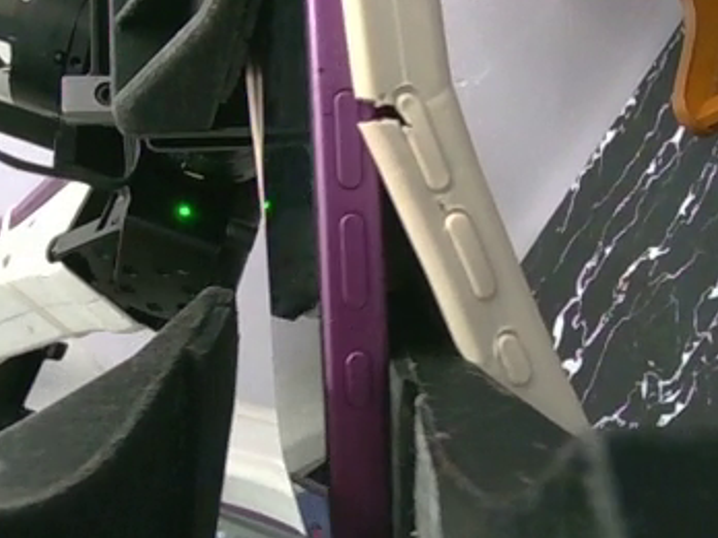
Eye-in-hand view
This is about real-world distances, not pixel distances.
### how far away is pixel (174, 3) from pixel (374, 301)
No need to be exact. Tell me briefly.
10 cm or so.

### how far away is pixel (516, 85) from pixel (265, 5)
No need to be exact. Tell me briefly.
63 cm or so.

### how far away is pixel (159, 402) from pixel (570, 316)
No need to be exact. Tell me briefly.
61 cm or so.

### What depth does the camera see pixel (159, 402) at? No need to be exact. Tell me briefly.
Somewhere near 9 cm.

